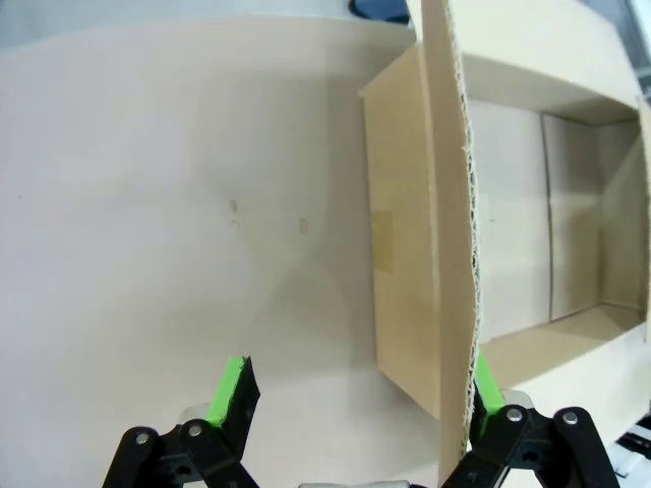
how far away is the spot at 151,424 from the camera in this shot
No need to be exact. 0.27 meters
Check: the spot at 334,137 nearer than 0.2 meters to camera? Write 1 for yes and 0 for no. 0
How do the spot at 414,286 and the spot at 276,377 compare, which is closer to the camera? the spot at 414,286
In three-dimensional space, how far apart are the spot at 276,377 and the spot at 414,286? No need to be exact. 0.14 meters
